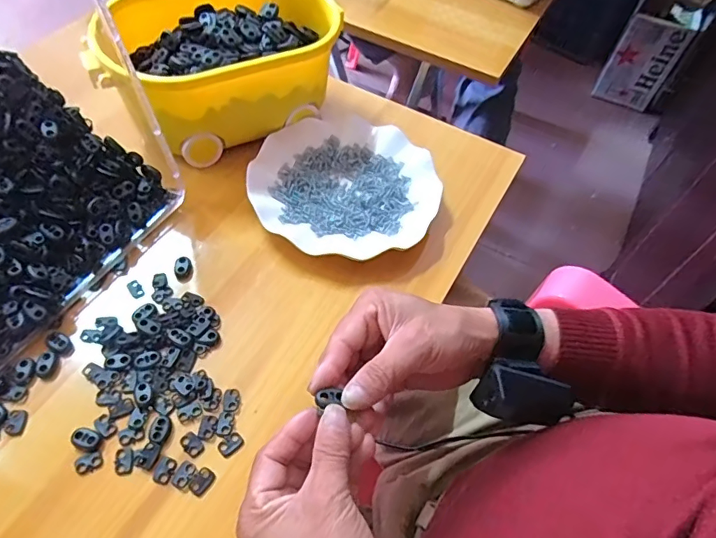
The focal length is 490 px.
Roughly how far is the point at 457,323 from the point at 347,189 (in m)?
0.219

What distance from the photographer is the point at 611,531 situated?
0.803 ft

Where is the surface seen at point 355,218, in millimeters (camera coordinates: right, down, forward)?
(-4, -48, 479)

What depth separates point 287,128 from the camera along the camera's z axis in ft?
1.737

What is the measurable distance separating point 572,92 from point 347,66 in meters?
0.683

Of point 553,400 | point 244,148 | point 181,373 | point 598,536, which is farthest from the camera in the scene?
point 244,148

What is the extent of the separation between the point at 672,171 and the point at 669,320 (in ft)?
3.393

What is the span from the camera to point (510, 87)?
3.495ft

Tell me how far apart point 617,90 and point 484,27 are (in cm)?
101.1

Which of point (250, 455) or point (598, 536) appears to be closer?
point (598, 536)

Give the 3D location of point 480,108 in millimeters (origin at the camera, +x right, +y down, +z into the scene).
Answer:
(260, -341, 1107)

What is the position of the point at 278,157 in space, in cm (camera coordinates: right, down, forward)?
(-8.2, -11.2, 50.5)

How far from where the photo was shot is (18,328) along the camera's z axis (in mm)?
364

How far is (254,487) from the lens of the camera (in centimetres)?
28.5

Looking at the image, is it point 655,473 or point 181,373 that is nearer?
point 655,473

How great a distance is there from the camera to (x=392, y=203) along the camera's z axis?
1.614 feet

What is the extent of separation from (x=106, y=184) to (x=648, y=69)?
61.47 inches

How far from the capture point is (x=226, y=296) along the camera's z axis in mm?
426

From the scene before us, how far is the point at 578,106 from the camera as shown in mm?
1571

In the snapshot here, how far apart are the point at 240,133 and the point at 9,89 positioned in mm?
202

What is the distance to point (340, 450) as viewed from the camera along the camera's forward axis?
29.1 cm

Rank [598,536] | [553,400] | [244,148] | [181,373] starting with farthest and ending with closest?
1. [244,148]
2. [181,373]
3. [553,400]
4. [598,536]
